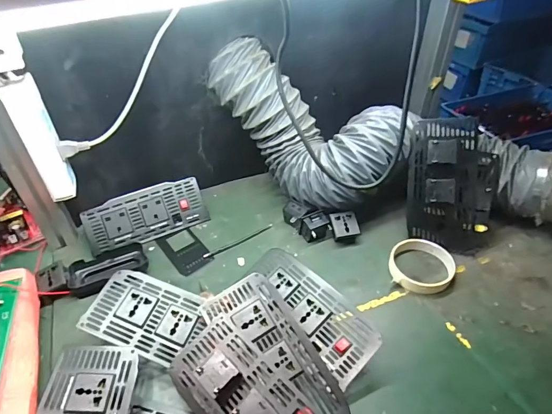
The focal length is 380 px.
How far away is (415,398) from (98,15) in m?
0.573

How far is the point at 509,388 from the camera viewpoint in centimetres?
42.6

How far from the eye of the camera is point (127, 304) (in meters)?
0.452

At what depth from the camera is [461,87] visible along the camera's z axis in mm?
2243

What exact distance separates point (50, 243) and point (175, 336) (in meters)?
0.291

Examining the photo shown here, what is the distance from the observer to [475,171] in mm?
559

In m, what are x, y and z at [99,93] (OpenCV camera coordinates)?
(-0.262, -0.168, 0.544)

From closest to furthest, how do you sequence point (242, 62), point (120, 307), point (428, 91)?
point (120, 307)
point (242, 62)
point (428, 91)

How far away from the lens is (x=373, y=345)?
426mm

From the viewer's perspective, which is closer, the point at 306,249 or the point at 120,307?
the point at 120,307

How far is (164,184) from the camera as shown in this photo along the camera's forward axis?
2.020 ft

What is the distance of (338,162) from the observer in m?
0.547

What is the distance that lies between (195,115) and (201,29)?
13.9cm

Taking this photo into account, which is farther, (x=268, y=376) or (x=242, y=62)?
(x=242, y=62)

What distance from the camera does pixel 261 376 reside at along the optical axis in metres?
0.402

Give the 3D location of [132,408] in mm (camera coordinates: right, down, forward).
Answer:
(-157, 221, 402)

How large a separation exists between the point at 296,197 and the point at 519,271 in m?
0.327

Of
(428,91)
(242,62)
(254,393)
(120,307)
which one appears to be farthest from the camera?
(428,91)

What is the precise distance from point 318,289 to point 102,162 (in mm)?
406

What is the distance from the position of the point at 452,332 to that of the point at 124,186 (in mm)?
561

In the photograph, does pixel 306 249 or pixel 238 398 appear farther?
pixel 306 249

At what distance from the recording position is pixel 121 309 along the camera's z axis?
447 mm

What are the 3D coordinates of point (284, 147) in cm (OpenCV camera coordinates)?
(1.2, -9.5, 59.8)
